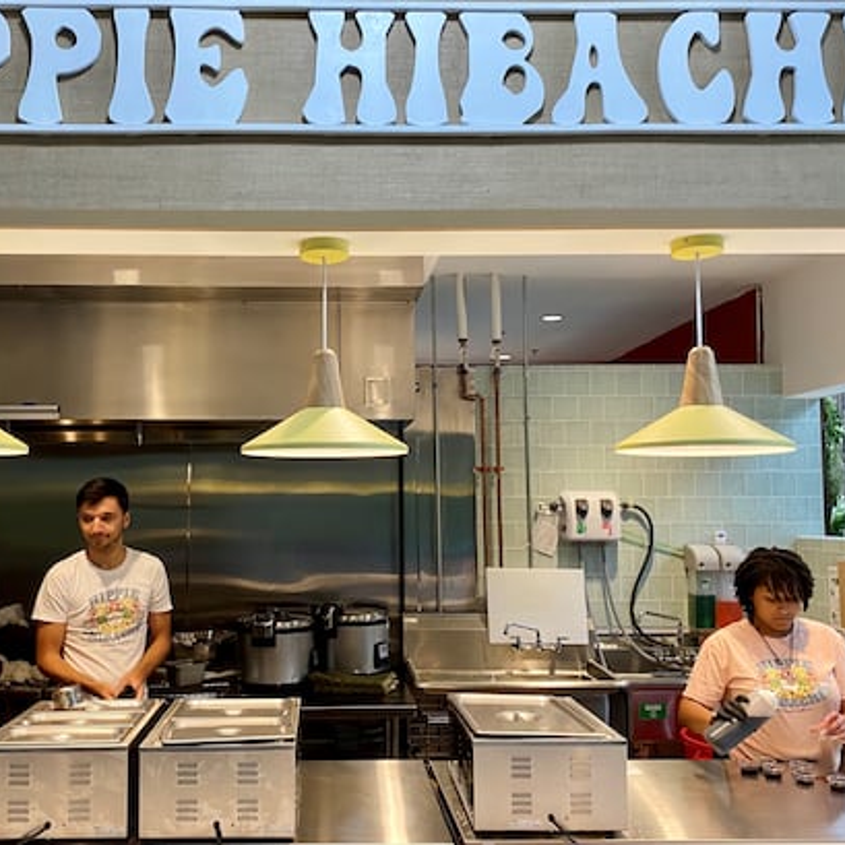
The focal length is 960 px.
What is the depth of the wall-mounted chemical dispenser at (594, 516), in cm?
467.2
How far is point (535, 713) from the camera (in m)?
2.162
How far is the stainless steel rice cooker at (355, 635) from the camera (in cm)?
406.6
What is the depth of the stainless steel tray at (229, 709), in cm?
226.2
